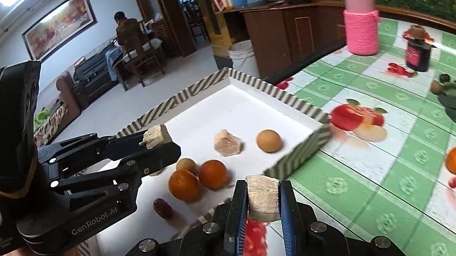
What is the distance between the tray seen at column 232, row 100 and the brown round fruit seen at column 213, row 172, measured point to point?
16.6 cm
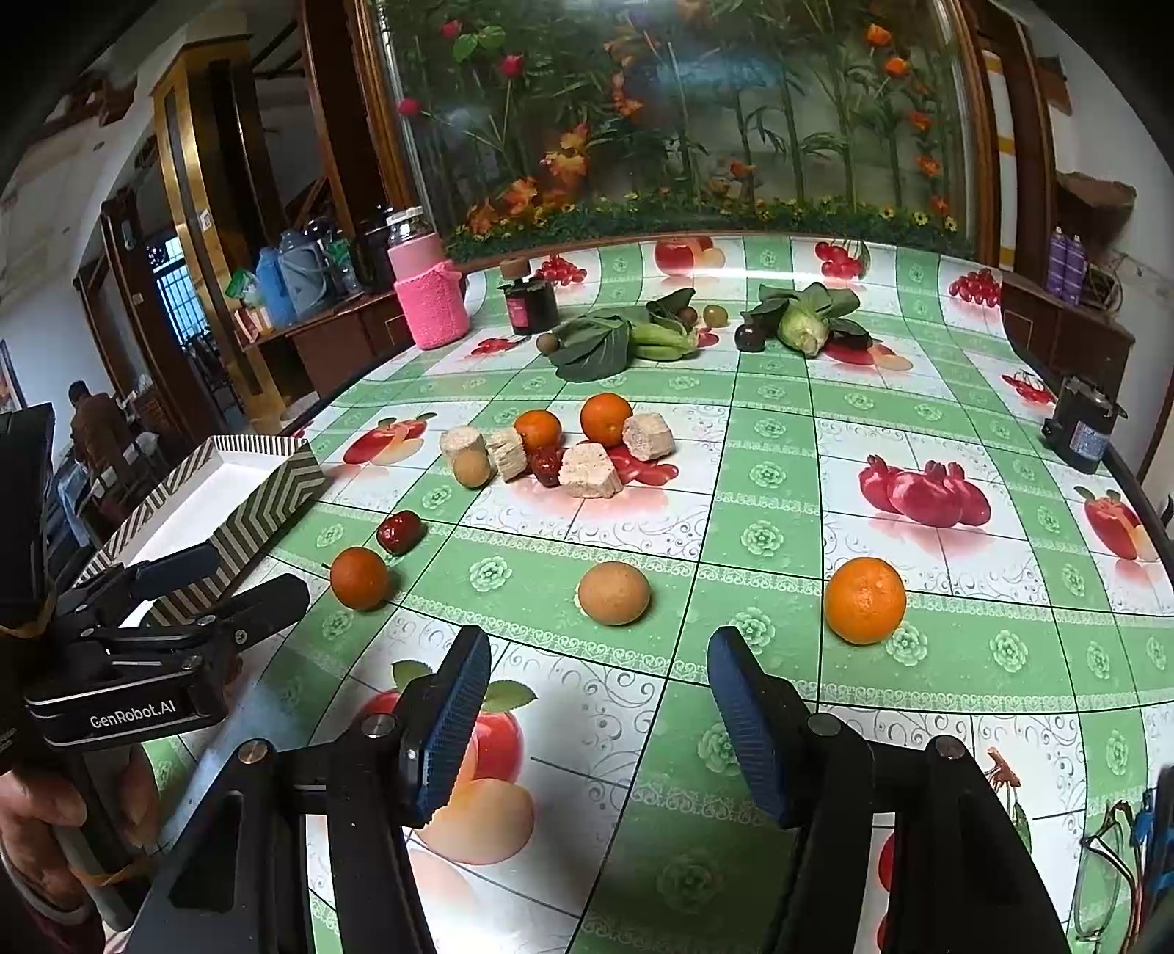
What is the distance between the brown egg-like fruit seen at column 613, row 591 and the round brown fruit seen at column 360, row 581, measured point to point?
12.3 cm
